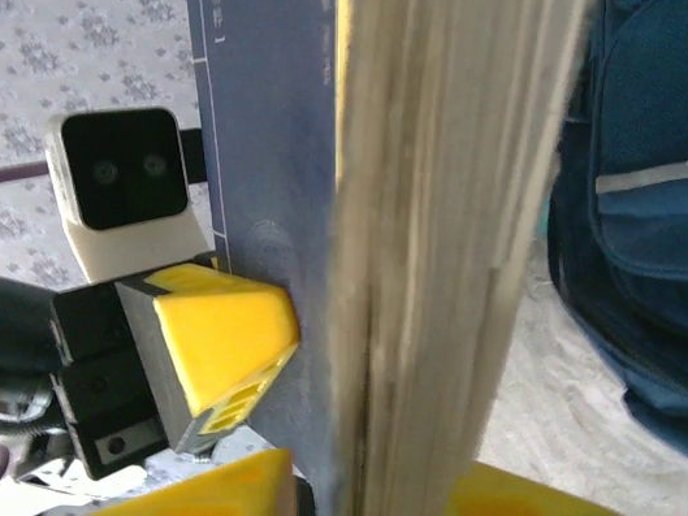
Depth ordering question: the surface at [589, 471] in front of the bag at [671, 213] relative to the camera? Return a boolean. False
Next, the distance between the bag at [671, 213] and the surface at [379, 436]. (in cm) 25.6 centimeters
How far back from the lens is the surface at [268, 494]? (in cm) 7.1 centimeters
